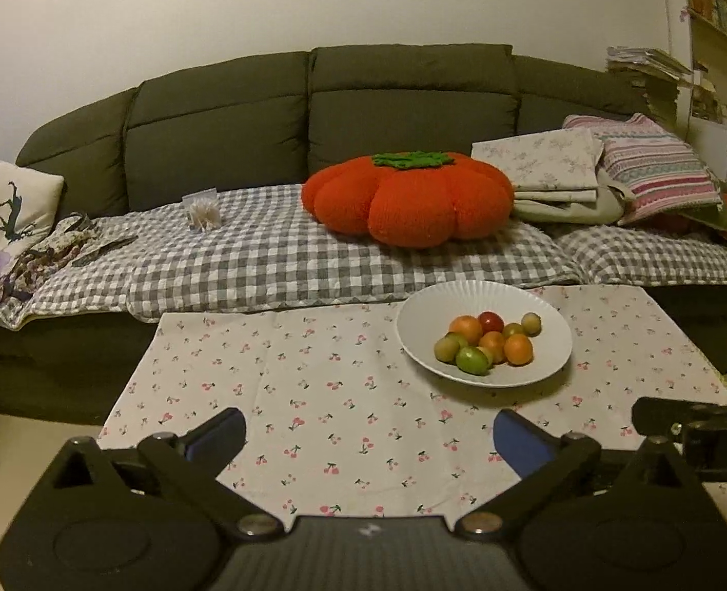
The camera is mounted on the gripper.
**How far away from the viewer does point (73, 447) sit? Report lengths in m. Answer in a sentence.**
From where the picture was taken, point (73, 447) is about 0.071 meters away.

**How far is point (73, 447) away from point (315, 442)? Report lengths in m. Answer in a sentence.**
Between point (73, 447) and point (315, 442), the distance is 0.300 meters.

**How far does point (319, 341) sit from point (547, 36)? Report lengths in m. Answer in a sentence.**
Measured point to point, point (547, 36) and point (319, 341) are 1.341 meters apart.

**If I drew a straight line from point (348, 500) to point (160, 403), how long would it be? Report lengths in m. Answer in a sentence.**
The segment joining point (348, 500) and point (160, 403) has a length of 0.255 meters.

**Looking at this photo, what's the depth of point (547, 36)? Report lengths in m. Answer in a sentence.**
Looking through the camera, point (547, 36) is about 1.025 meters away.

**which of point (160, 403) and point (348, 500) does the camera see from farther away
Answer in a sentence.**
Seen from the camera, of point (160, 403) and point (348, 500) the further one is point (160, 403).

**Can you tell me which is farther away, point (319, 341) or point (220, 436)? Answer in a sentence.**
Depth comparison of point (319, 341) and point (220, 436): the farther is point (319, 341).

